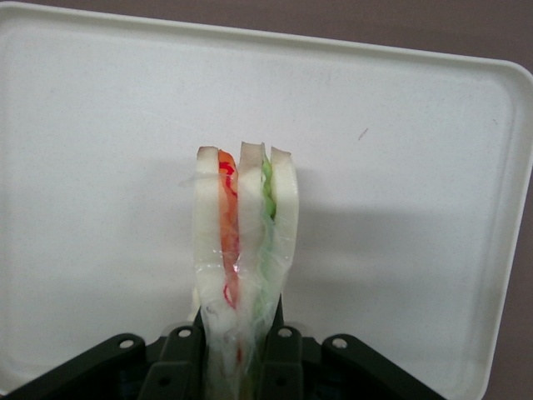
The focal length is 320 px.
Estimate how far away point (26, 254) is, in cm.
22.6
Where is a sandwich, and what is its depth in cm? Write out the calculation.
Pixel: (246, 242)
Edges: (195, 271), (287, 271)
Span in pixels = 287 − 195 = 92 px
Actual span ≈ 3.7 cm
Distance = focal length × actual span / span in pixels = 320 × 3.7 / 92 = 12.9 cm
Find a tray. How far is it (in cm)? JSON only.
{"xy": [416, 166], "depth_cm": 22.7}
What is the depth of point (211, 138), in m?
0.220
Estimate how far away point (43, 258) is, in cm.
22.7
